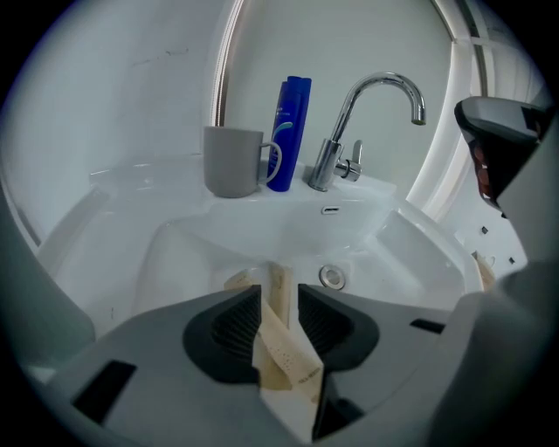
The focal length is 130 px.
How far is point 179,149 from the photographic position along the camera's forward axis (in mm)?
196

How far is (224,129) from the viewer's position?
12.8cm

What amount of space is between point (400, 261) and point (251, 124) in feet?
2.04

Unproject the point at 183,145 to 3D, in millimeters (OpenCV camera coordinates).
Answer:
(-183, -148, 195)

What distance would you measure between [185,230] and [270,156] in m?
0.18

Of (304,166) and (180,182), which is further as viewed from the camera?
(304,166)

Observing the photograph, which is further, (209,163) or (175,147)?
(175,147)

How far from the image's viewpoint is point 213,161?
0.15 meters

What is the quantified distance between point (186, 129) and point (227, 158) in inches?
5.47

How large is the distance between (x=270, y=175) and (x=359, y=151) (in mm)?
227

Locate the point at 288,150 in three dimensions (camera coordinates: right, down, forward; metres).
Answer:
(0.013, -0.113, 0.189)

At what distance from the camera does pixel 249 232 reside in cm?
23.2

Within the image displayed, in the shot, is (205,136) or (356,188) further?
(356,188)

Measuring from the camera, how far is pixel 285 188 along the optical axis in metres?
0.24

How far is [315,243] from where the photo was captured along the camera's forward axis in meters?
0.33

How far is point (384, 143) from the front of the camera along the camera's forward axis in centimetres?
47.5

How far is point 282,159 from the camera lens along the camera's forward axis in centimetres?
19.8

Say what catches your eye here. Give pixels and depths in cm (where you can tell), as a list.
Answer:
- toothbrush (281, 348)
- round metal drain (331, 278)
- chrome tap (325, 166): 25.3 cm
- tall blue bottle (290, 131): 17.0 cm
- grey cup (232, 161): 15.5 cm
